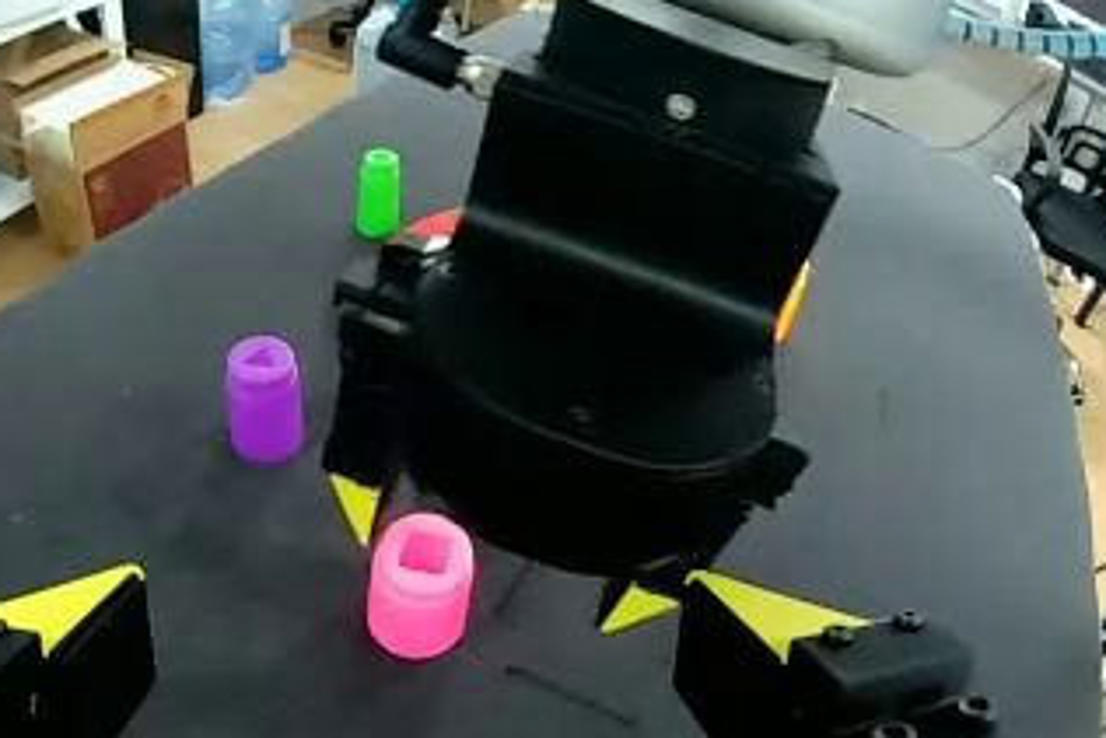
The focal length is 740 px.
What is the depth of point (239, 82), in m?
2.453
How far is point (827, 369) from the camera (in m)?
0.436
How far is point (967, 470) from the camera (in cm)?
37.0
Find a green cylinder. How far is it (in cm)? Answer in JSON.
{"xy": [383, 169], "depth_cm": 48.1}
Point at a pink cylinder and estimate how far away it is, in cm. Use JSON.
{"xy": [421, 561], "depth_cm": 26.2}
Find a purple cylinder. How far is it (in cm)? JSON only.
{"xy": [260, 369], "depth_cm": 32.2}
